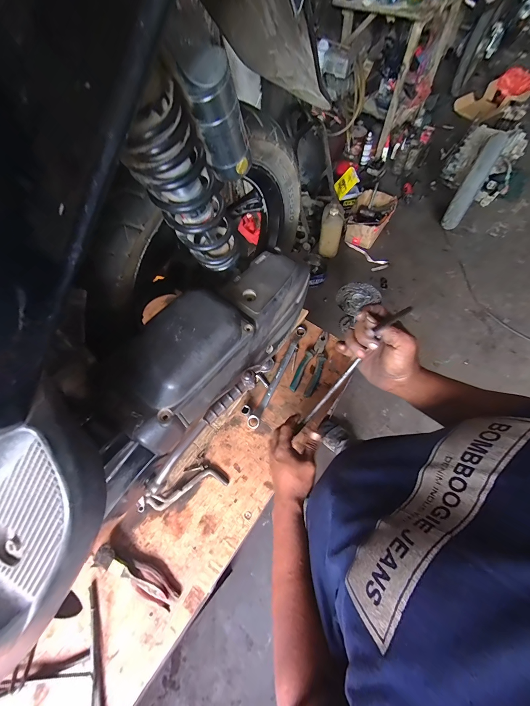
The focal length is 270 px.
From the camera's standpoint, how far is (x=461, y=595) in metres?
0.164

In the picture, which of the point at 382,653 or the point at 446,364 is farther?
the point at 446,364

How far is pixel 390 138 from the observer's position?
2.046 m

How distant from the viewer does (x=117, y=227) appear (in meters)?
0.287

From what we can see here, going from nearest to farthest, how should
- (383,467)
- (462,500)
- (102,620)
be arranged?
(462,500)
(383,467)
(102,620)

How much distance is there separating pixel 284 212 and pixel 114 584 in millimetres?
787

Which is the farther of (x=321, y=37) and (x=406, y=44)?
(x=406, y=44)

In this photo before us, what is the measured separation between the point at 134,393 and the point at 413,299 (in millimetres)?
1697

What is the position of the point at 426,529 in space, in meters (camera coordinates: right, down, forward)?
(0.124, 0.135, 0.211)

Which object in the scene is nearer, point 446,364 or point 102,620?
point 102,620

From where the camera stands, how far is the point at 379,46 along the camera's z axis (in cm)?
169.7

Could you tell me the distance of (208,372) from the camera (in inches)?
11.51

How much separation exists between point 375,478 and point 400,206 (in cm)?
208.5

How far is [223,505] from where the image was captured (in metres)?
0.574

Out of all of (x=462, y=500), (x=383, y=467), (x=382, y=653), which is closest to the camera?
(x=382, y=653)

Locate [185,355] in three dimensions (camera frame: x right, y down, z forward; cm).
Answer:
(-8.0, 0.2, 27.6)

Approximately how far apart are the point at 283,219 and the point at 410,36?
198.1 centimetres

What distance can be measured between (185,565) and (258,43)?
85.1 cm

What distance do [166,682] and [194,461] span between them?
0.991m

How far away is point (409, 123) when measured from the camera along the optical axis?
2.044 metres

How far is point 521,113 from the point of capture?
1837 mm

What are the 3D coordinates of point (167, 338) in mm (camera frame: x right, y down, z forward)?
(-100, -15, 282)

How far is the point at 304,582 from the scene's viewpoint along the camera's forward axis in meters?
0.356
